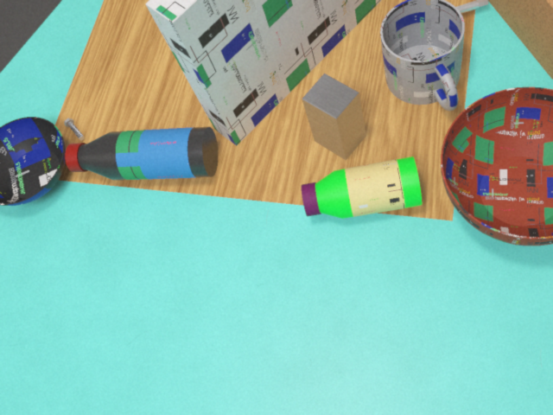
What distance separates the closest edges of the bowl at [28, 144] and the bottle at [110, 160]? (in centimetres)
0.6
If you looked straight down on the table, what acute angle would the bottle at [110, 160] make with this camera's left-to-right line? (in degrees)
4
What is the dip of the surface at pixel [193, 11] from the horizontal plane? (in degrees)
90
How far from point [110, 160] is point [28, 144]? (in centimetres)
13.6
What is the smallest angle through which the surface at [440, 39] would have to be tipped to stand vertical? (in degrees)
1
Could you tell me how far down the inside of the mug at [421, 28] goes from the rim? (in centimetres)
6.7
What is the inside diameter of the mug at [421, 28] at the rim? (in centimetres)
7.1
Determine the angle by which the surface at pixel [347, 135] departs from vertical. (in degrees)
0
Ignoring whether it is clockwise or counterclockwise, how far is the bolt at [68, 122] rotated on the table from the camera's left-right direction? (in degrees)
51
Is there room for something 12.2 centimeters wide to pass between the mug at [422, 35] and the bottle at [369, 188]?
No.
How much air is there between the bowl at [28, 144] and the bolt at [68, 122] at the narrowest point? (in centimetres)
1.9
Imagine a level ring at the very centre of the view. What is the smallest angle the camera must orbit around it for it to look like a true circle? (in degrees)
28
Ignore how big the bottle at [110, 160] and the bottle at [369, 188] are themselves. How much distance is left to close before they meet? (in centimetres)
9.5
